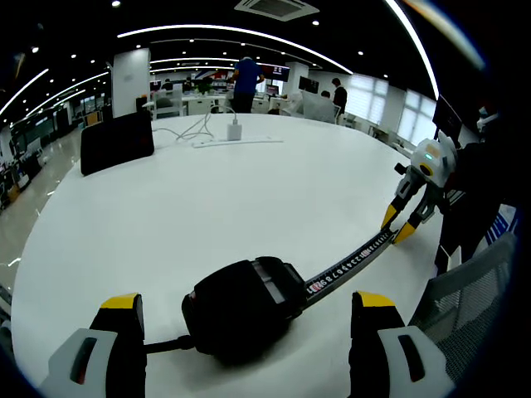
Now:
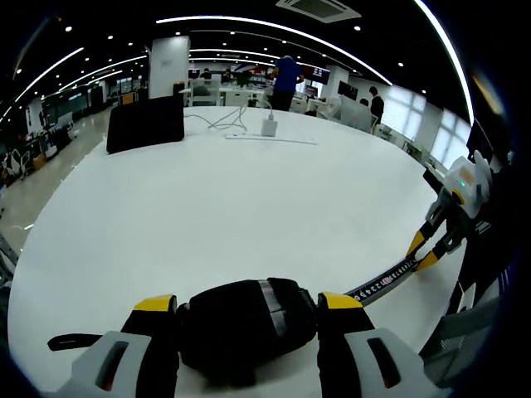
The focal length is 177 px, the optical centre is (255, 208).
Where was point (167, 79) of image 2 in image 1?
[129, 94]
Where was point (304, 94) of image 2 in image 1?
[265, 94]
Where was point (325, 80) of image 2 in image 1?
[285, 77]
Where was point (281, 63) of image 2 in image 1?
[241, 65]
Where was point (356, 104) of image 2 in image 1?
[317, 97]
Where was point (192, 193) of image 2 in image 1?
[171, 203]
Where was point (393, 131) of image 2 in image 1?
[358, 118]
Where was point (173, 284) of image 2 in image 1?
[170, 289]
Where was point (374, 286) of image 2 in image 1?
[354, 259]
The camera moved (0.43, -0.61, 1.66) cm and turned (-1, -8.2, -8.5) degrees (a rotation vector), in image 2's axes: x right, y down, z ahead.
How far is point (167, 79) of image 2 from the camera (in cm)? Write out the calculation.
Match in image 1: (129, 94)
Lens distortion: too large to triangulate
Depth by eye ≈ 355.0 cm
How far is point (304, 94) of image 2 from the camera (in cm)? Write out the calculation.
Match in image 1: (265, 94)
Lens distortion: too large to triangulate
Depth by eye ≈ 311.0 cm
